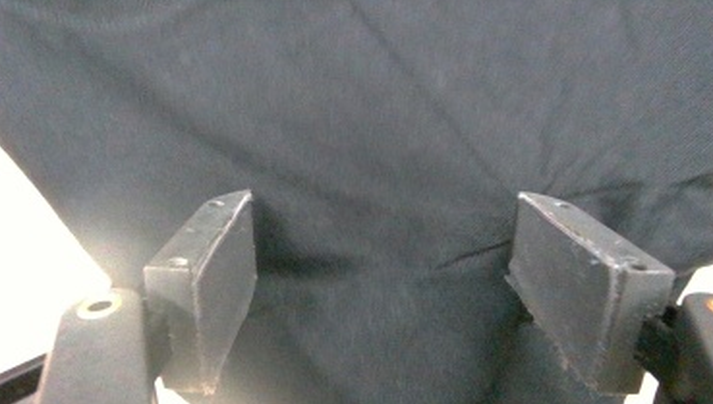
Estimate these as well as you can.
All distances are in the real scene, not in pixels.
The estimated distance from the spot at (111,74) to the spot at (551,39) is 15.5 cm.
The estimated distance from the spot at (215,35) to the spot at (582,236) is 12.6 cm.
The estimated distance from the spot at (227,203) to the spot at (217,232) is 1.5 cm.
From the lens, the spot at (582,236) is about 7.9 cm away.
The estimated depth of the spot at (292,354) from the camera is 11.9 cm.
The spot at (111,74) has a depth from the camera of 13.5 cm.
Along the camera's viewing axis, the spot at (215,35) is 14.0 cm out.
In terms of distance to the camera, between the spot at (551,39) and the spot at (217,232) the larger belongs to the spot at (551,39).
